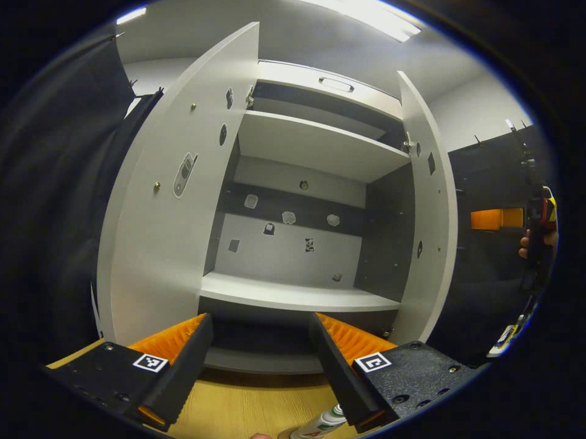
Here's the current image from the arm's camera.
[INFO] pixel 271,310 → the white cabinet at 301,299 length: 24.8 cm
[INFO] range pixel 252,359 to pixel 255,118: 67.5 cm
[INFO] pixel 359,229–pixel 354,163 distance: 27.0 cm
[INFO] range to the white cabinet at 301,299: 39.0 cm
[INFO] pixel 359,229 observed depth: 69.8 cm
